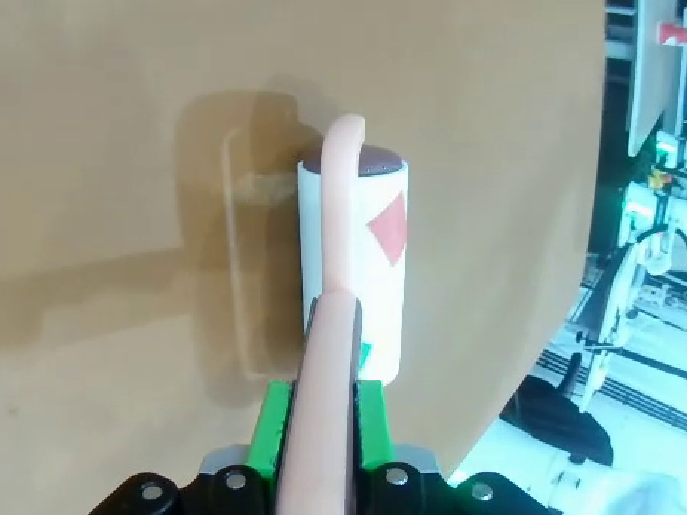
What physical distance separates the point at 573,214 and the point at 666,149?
1878 millimetres

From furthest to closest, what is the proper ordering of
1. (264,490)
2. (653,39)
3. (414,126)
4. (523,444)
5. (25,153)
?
(653,39) > (523,444) > (414,126) > (25,153) > (264,490)

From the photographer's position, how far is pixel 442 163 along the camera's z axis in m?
0.323

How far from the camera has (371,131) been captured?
257 mm

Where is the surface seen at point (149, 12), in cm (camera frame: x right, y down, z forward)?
(-6.0, -7.7, 15.0)

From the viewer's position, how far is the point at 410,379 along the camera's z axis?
1.188 feet

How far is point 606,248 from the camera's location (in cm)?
159.1

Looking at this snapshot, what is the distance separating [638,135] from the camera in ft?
4.644

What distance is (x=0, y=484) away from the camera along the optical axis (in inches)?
5.58

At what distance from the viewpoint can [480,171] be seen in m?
0.368

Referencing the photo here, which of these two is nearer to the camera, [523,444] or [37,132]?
[37,132]

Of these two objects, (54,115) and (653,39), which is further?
(653,39)

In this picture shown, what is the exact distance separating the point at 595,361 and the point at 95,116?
200.4cm

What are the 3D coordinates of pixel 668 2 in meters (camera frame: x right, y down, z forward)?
(1.201, -0.935, 1.570)

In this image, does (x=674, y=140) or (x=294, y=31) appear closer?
(x=294, y=31)

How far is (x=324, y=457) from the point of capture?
0.359ft

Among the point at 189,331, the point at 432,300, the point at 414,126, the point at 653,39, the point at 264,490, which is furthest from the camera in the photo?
the point at 653,39

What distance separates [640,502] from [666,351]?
3.319 m

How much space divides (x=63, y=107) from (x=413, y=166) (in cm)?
19.8

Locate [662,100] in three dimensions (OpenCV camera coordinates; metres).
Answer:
(1.234, -0.607, 1.770)

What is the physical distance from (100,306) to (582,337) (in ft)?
6.223

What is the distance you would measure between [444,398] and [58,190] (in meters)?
0.356

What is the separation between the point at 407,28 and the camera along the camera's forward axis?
10.21 inches
